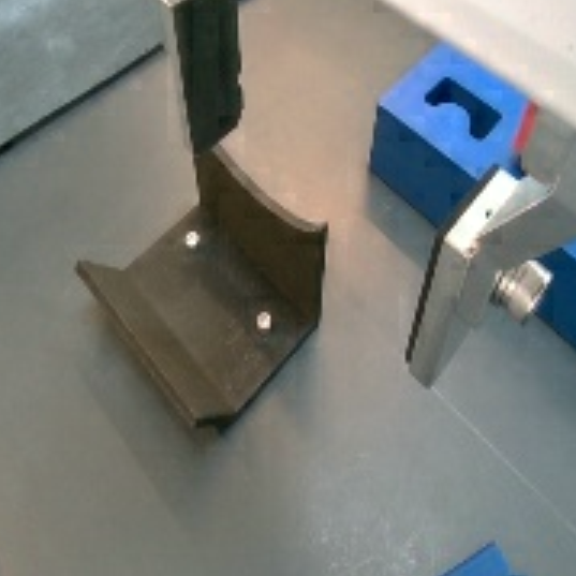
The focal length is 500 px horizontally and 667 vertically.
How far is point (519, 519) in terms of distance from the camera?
0.284 metres

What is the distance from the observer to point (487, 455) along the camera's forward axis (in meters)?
0.302

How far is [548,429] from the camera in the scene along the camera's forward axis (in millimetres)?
310

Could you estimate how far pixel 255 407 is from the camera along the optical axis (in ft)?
1.033

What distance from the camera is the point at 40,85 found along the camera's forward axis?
43.0cm

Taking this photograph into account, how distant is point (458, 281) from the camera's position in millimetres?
106

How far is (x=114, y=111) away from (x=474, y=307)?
0.408m

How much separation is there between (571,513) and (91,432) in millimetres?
288

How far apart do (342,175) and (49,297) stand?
0.232 metres

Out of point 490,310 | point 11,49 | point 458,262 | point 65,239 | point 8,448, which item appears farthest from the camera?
point 11,49

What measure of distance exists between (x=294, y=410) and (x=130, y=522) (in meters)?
0.109

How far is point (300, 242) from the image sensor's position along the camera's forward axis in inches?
11.95

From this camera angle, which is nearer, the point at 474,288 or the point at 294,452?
the point at 474,288

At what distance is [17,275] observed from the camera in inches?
14.24

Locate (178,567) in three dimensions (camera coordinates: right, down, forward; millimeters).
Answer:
(-60, 115, 269)

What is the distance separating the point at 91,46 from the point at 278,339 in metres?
0.279

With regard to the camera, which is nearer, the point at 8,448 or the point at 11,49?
the point at 8,448

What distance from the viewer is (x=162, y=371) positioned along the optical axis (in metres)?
0.283

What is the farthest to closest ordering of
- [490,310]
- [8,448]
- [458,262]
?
1. [490,310]
2. [8,448]
3. [458,262]

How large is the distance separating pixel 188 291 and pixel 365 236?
135 millimetres

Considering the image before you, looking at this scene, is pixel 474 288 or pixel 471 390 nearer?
pixel 474 288

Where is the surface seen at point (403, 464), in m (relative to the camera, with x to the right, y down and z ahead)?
(0.070, 0.080, 0.298)

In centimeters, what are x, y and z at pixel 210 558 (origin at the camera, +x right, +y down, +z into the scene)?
(-4.3, 11.2, 27.2)
